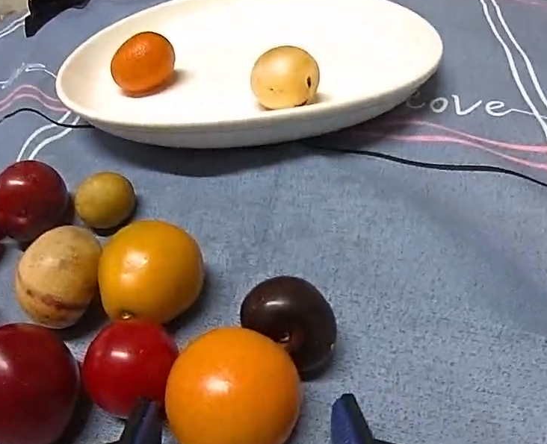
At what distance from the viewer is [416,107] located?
260mm

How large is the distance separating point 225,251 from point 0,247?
12.0cm

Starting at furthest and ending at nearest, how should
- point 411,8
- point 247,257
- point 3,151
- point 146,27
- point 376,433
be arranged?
1. point 411,8
2. point 146,27
3. point 3,151
4. point 247,257
5. point 376,433

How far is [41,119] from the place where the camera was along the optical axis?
0.948 ft

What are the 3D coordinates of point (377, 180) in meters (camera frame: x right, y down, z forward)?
(0.047, -0.020, 0.206)

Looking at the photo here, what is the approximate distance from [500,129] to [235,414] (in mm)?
214

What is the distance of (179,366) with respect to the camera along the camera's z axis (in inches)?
4.57

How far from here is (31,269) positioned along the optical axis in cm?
14.6

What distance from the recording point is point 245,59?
1.054 feet

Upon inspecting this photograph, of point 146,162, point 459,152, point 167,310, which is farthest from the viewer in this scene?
point 146,162

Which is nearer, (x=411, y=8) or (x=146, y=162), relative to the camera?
(x=146, y=162)

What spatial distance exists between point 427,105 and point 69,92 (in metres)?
0.217

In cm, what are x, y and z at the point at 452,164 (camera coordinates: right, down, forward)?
(8.7, -3.0, 21.3)

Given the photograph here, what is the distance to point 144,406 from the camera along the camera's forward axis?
10.3 cm

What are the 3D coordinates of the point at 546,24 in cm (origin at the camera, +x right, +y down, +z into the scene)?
(26.8, -20.5, 36.6)

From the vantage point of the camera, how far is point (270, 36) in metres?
0.349

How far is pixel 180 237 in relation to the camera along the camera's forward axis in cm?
15.3

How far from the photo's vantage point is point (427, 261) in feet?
0.555

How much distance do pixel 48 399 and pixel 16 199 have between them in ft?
0.360

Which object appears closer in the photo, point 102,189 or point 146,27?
point 102,189

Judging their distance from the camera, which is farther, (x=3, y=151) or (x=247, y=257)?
(x=3, y=151)

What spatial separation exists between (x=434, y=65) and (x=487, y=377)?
172 mm

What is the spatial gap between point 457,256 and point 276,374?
3.81 inches
